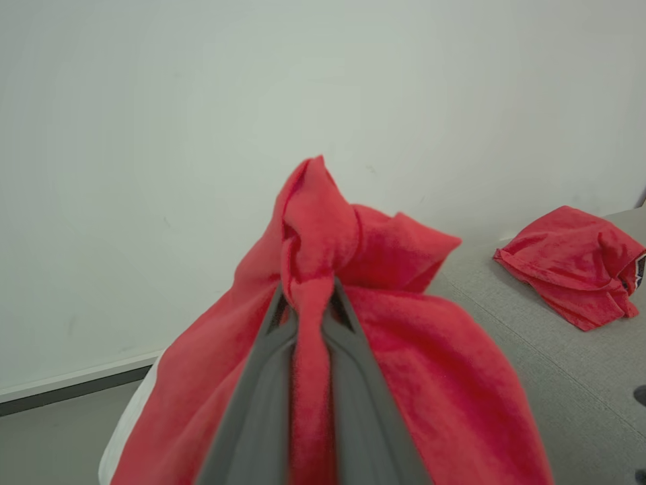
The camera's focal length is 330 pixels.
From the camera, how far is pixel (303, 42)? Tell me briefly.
Pixel (303, 42) lies at roughly 21.3 in from the camera.
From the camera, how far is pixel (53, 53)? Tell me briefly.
Pixel (53, 53) lies at roughly 15.8 in from the camera.
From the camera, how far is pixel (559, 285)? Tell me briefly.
Pixel (559, 285) lies at roughly 18.6 in from the camera.
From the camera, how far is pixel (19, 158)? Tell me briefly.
Pixel (19, 158) lies at roughly 16.9 in from the camera.
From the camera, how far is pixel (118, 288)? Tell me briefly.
Pixel (118, 288) lies at roughly 22.8 in from the camera.
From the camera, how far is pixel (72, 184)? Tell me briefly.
Pixel (72, 184) lies at roughly 18.7 in from the camera.
